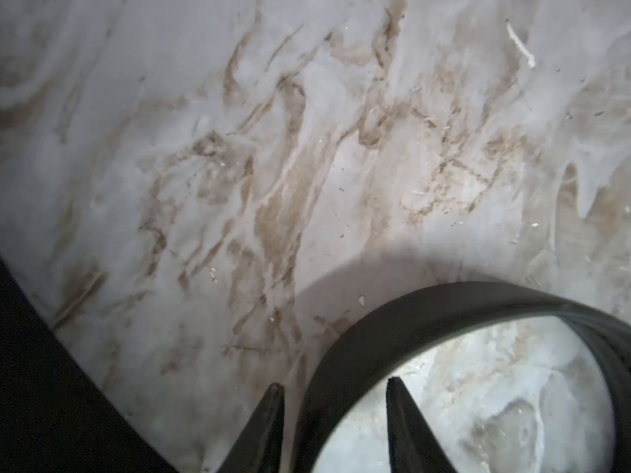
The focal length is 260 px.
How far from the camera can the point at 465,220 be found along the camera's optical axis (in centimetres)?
10.3

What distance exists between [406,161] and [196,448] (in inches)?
5.21

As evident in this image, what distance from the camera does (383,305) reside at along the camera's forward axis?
103 mm

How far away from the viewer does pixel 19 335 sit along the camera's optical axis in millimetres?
95

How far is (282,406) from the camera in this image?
79 millimetres

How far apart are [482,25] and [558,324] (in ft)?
0.383

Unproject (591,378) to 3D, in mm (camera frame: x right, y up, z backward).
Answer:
(120, -58, -107)

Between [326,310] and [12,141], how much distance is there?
0.122 meters

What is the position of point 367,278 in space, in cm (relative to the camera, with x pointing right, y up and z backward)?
(2.1, -1.6, -10.3)

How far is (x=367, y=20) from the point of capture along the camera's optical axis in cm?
9.9

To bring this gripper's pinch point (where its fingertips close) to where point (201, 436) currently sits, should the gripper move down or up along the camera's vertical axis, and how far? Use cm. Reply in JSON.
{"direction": "down", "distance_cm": 1.9}

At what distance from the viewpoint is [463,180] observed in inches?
4.05

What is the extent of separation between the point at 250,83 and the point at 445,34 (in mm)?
75

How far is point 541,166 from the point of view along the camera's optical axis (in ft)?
0.341

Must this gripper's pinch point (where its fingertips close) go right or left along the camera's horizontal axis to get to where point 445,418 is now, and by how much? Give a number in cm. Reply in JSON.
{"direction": "right", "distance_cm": 5.1}

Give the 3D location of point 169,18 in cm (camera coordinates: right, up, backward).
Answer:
(-5.0, 7.0, -9.7)

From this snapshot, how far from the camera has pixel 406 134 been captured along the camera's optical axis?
0.101 metres

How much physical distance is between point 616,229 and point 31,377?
0.231 meters

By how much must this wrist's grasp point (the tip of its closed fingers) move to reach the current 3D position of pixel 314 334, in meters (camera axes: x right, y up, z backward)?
(-0.005, 0.018, -0.010)

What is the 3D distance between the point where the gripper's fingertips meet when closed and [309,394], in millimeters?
9

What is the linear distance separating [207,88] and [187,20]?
2.2cm

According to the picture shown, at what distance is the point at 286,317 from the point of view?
0.102 meters
